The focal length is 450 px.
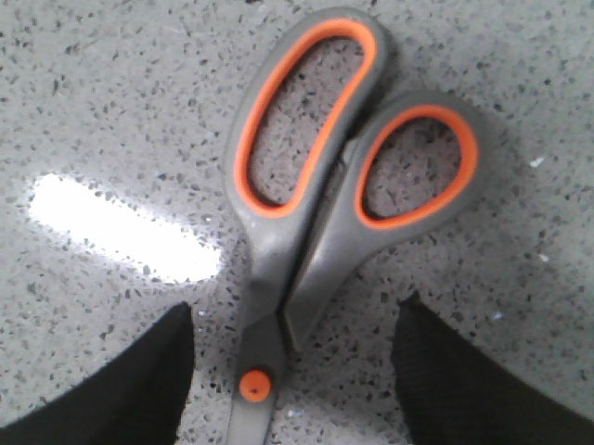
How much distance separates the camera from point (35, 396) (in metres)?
0.152

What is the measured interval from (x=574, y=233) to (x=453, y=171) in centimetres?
4.6

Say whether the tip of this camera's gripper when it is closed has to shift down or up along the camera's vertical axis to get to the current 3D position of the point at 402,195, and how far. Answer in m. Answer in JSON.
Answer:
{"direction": "up", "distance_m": 0.038}

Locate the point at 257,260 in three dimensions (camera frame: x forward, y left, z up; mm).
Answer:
(142, 13, -15)

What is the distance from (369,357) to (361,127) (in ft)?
0.249

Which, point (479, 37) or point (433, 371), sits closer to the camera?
point (433, 371)

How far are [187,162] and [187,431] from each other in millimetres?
90

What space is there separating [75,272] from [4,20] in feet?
0.279

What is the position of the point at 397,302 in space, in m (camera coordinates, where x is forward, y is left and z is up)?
(0.152, -0.032, -0.030)

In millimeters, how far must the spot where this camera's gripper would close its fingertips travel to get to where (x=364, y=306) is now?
40

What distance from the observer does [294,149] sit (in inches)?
5.87

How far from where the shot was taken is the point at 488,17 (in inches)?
5.86

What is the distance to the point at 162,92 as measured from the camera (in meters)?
0.149

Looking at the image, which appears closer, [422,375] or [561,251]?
[422,375]

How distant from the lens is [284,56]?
0.138 meters

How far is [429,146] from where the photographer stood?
14.8 cm

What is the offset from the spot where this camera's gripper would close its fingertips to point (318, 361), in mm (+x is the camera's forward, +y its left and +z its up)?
(35, -5, -18)

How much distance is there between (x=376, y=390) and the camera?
0.152 metres

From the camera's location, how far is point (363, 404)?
0.501 feet

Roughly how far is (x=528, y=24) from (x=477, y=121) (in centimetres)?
4.1

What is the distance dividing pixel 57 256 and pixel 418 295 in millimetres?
120

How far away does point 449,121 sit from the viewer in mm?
138

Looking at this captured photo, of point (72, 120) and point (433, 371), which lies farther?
point (72, 120)

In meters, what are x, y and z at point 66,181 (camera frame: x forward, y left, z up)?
(0.150, 0.077, 0.010)

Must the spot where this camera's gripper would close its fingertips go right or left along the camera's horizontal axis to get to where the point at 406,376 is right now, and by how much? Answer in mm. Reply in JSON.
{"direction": "right", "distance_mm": 24}
